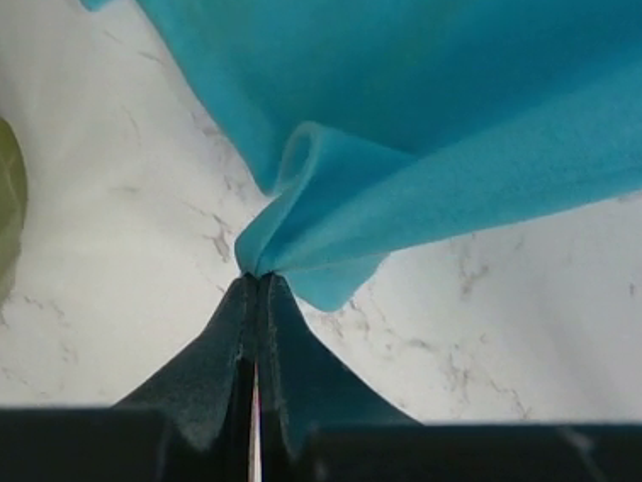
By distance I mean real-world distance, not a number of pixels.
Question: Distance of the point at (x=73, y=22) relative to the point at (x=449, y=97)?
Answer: 12.2 centimeters

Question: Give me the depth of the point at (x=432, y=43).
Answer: 20.5 centimeters

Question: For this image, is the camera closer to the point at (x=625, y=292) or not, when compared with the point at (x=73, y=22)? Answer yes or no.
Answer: no

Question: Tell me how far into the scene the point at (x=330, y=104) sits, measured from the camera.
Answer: 21.5 centimeters

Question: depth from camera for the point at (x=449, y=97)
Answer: 21.3 centimeters

